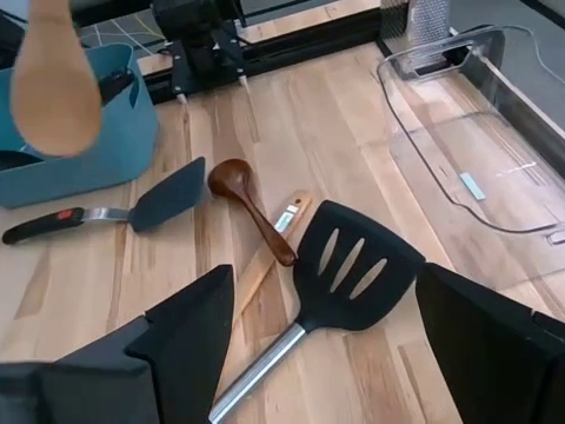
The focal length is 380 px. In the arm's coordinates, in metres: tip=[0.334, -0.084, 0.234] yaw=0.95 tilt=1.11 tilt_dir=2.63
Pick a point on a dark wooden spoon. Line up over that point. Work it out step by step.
Dark wooden spoon: at (247, 206)
Spot straight below the gripper: below the image
Offset right in the image: about -0.114 m
Offset up in the image: about 0.244 m
Image right, in the arm's axes = (cos(yaw), sin(yaw)) = (cos(0.95), sin(0.95)) = (0.582, 0.813)
Image up, in the arm's axes = (-sin(yaw), cos(yaw)) = (-0.813, 0.582)
Move = offset right * image right + offset up * image up = -0.114 * (0.582, 0.813) + 0.244 * (-0.813, 0.582) = (-0.265, 0.049) m
Target = tip + move = (0.334, -0.084) + (-0.265, 0.049) = (0.069, -0.035) m
Length of the move = sqrt((-0.265)^2 + 0.049^2) = 0.269 m
Already lined up (within 0.02 m)? 0.269 >= 0.02, so no
